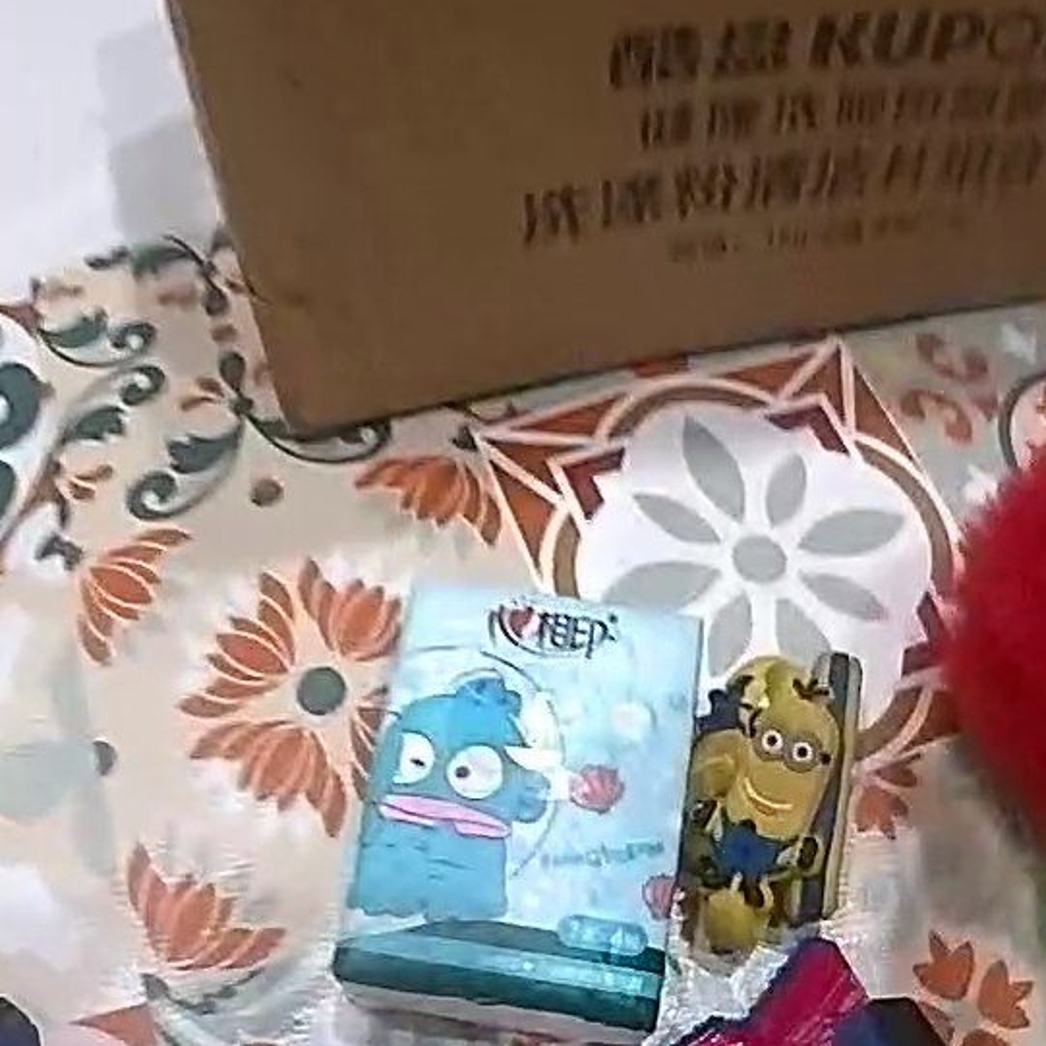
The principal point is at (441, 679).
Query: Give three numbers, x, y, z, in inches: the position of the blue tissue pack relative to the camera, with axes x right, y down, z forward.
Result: [0.5, 0.8, 7.3]
